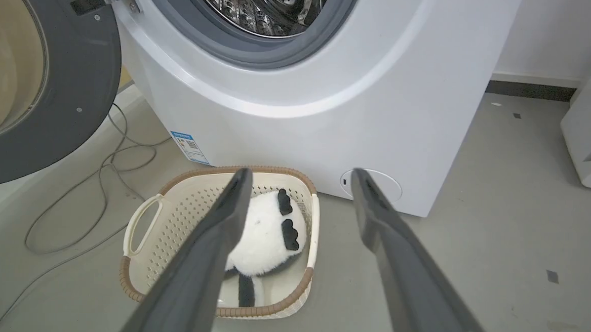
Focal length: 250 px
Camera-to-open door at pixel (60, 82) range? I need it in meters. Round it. about 0.37 m
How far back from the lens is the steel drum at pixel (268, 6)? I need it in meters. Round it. about 0.65 m
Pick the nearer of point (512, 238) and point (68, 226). point (512, 238)
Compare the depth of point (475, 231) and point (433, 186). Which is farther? point (475, 231)
